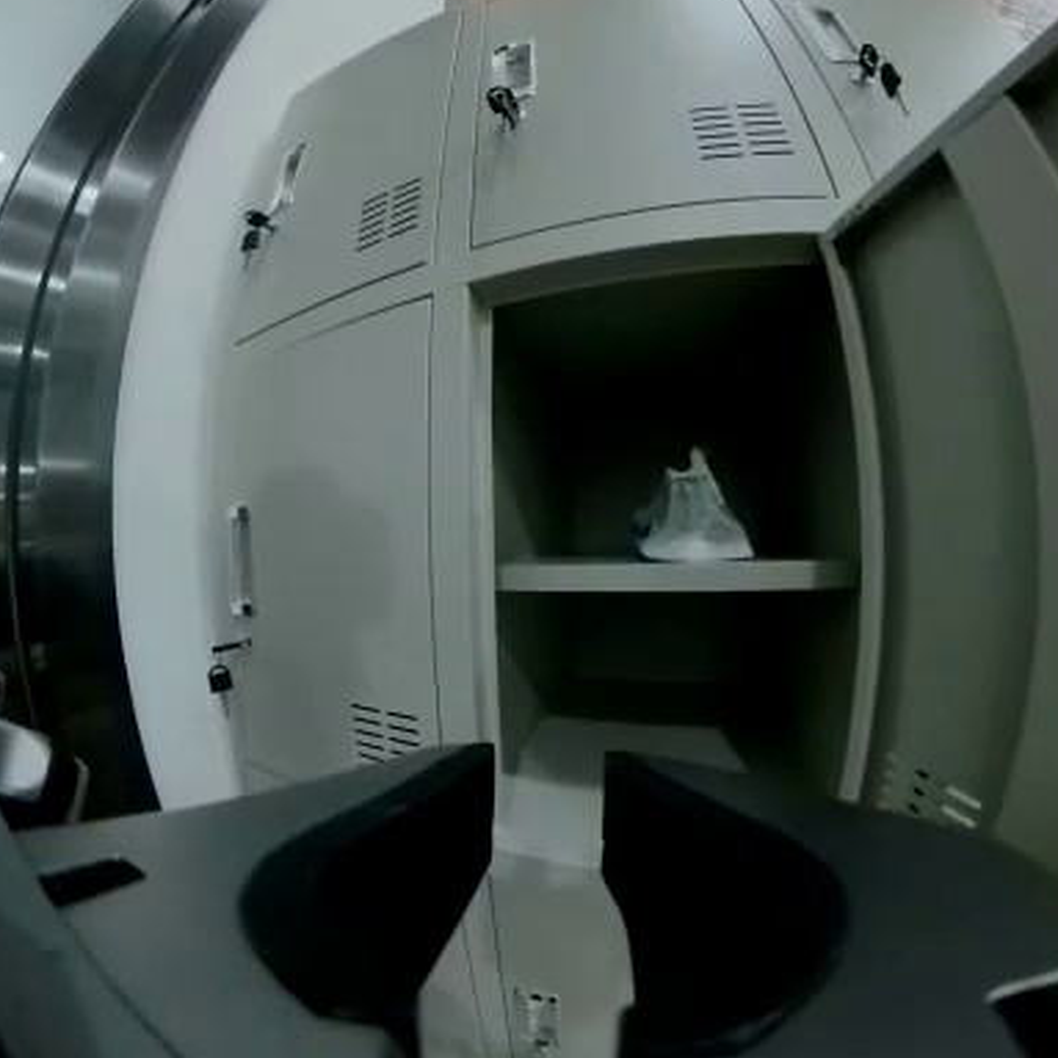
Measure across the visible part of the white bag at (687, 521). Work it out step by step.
Physical size ≈ 7.8 cm
Edge pixels: (640, 546), (725, 501)
Size in the image = sqrt((725 - 640)^2 + (546 - 501)^2) = 96 px
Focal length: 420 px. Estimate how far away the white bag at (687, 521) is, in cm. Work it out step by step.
Depth = focal length * physical size / size in the image = 420 * 7.8 / 96 = 34.1 cm
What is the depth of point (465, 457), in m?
0.28
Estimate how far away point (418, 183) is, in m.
0.29
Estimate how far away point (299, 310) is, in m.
0.33
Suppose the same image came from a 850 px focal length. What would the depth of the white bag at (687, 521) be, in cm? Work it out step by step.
Depth = focal length * physical size / size in the image = 850 * 7.8 / 96 = 69.1 cm
